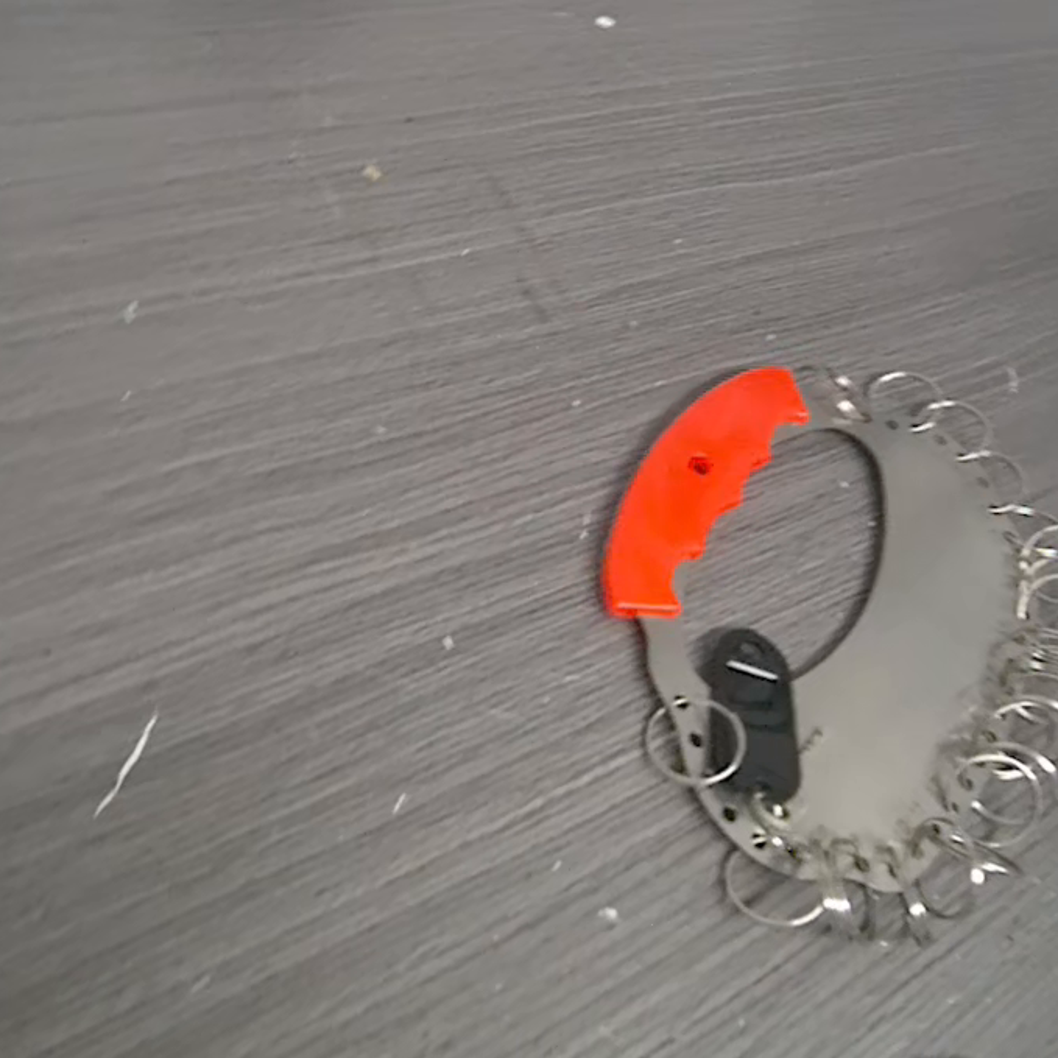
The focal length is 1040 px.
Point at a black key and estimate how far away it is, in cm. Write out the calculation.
Position in the image: (753, 709)
Edge pixels: (741, 628), (755, 801)
Apparent size = sqrt((755 - 741)**2 + (801 - 628)**2) = 174 px
Real size ~ 4.6 cm
Distance from the camera = focal length * real size / apparent size = 1040 * 4.6 / 174 = 27.5 cm
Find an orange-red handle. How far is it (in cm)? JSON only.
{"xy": [691, 491], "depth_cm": 31.2}
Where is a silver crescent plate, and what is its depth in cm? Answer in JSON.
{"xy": [913, 611], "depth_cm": 31.5}
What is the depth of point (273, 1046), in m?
0.208
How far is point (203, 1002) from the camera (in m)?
0.209
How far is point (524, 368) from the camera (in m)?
0.324
